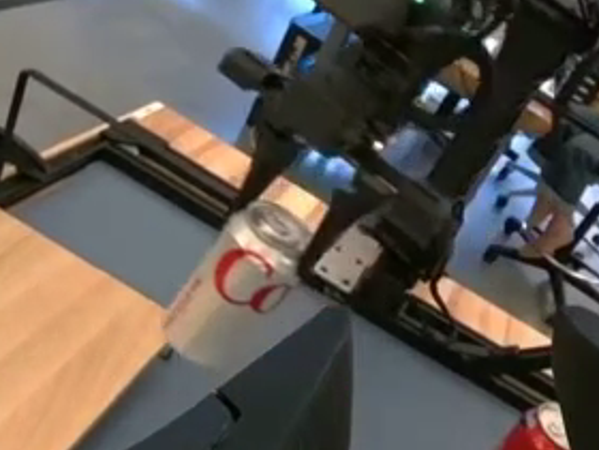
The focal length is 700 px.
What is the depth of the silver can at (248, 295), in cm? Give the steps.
Physical span ≈ 13.4 cm
Opposite edges: (201, 366), (299, 220)
Apparent span = √((299 - 201)² + (366 - 220)²) = 176 px
Depth = focal length · physical span / apparent span = 700 · 13.4 / 176 = 53.3 cm
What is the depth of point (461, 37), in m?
0.438
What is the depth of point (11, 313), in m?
0.531
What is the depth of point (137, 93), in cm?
288.6
